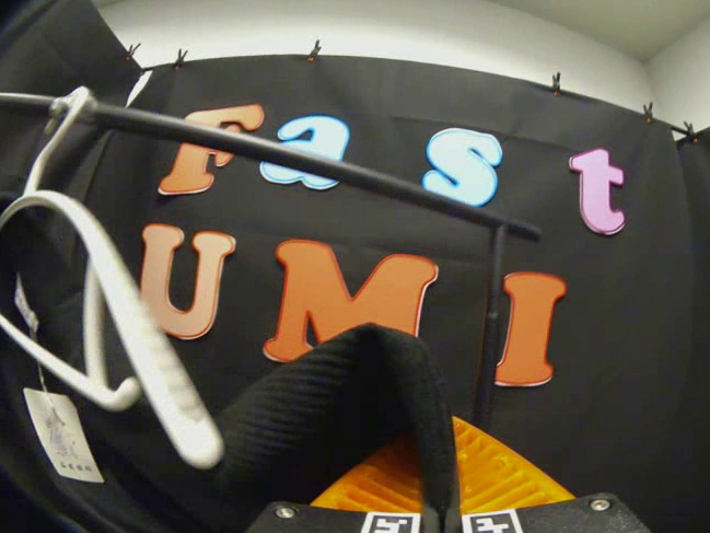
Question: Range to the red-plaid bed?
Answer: Not in frame

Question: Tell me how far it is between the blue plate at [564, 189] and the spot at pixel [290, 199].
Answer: Blue plate not visible

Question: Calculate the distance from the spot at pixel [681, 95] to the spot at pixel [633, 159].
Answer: Approximately 111 cm

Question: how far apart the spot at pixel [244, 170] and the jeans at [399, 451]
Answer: Not visible

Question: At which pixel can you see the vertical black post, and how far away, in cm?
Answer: [492, 314], 30 cm

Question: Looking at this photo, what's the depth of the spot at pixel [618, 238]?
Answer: Approximately 72 cm

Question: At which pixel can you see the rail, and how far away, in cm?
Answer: [277, 152], 23 cm

